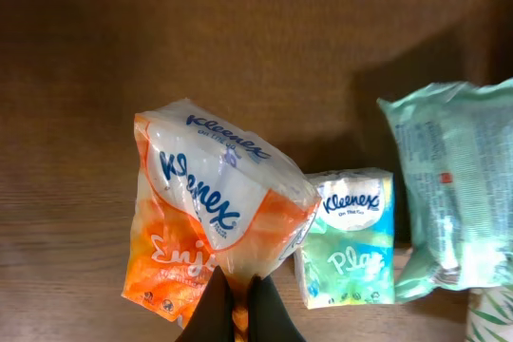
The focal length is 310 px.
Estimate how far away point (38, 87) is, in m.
0.181
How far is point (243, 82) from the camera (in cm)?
18.3
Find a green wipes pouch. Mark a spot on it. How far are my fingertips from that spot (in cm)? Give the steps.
Where the fingertips would meet: pixel (241, 280), depth ≈ 9.5 cm
Green wipes pouch: pixel (467, 128), depth ≈ 15.0 cm
Ahead = object depth - fingertip depth = 15.0 - 9.5 = 5.5 cm
Right of the fingertips ≈ 11.0 cm
Down from the fingertips ≈ -5.5 cm
Distance = √(ahead² + right² + down²) = √(5.5² + 11.0² + (-5.5)²) = 13.5 cm
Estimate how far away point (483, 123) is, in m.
0.148
